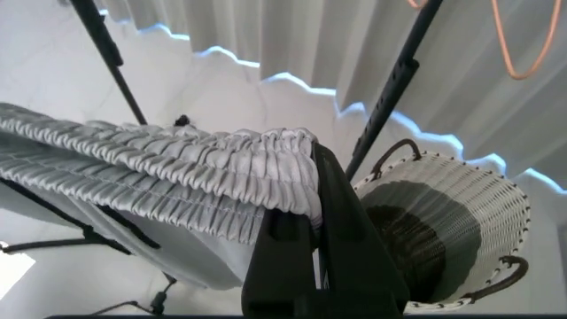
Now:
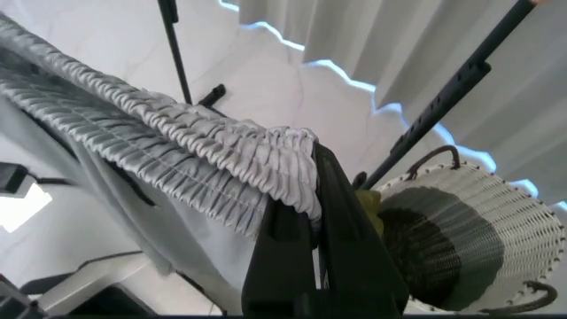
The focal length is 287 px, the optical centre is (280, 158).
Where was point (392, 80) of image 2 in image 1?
[348, 81]
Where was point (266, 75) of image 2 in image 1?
[227, 98]
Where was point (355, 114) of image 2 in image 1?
[321, 120]
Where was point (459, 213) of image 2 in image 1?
[433, 200]
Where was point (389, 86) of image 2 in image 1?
[347, 88]
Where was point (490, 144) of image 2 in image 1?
[452, 127]
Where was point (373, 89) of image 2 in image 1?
[333, 92]
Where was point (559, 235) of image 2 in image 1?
[524, 205]
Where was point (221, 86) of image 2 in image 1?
[184, 117]
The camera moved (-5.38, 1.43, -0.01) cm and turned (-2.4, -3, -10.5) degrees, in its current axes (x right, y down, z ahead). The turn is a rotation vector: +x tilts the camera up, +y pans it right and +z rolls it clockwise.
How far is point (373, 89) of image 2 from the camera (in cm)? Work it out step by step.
In image 1: (333, 92)
Lens distortion: small
Without the rotation = (333, 92) rotated by (2.4, 3, 10.5) degrees = (362, 91)
Disparity in x = 362 - 373 = -11 px
Pixels from centre = 362 - 280 = 82 px
Depth = (focal length * move right - pixels from centre * move ahead) / disparity = (287 * (-5.38) - 82 * (-0.01)) / (-11) = (-1544.06 - (-0.82)) / (-11) = -1543.24 / (-11) = 140.3 cm
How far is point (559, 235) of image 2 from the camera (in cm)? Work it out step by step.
In image 1: (524, 205)
Lens distortion: too large to triangulate
Depth by eye: about 64.6 cm
